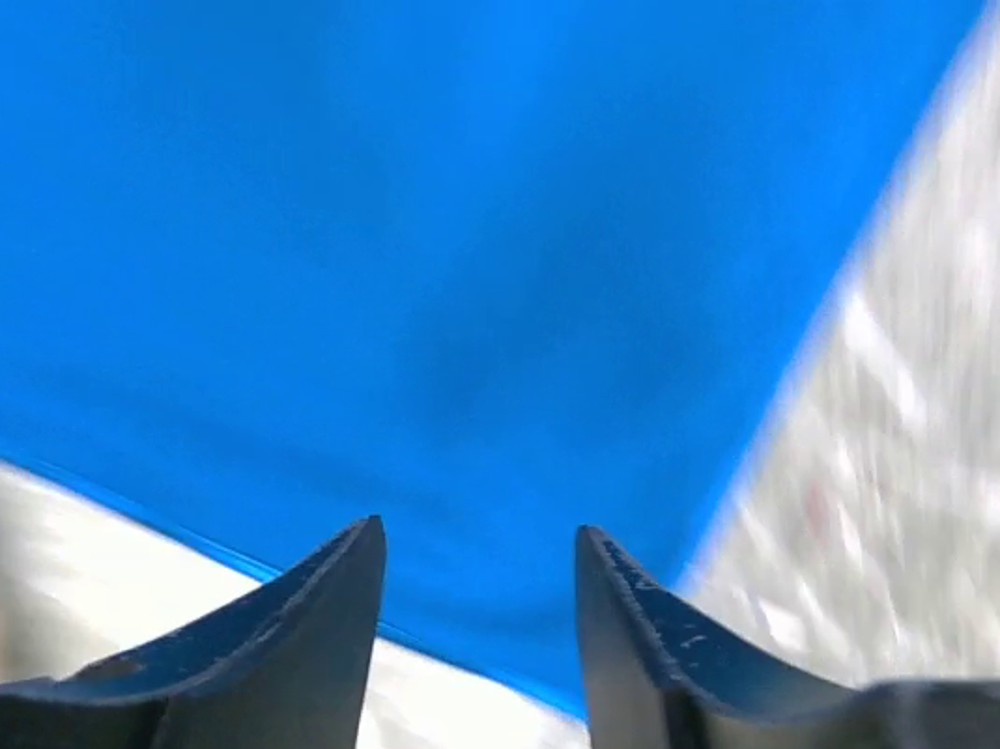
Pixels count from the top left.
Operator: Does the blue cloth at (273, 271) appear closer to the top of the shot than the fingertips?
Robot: Yes.
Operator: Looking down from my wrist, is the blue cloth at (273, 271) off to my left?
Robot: Yes.
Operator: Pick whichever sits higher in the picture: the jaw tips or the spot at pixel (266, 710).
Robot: The jaw tips.
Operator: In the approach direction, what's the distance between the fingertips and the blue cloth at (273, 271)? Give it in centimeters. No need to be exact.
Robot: 13
